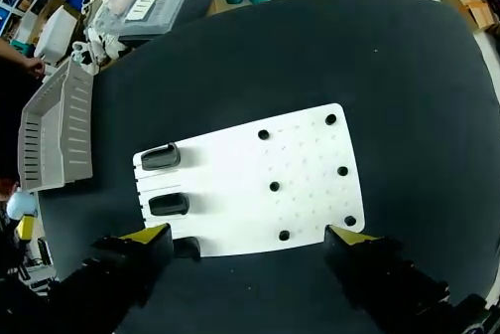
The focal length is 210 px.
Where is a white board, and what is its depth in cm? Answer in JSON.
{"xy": [227, 170], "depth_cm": 25.2}
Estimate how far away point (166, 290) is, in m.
0.271
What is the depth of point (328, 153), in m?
0.229
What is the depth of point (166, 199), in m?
0.236
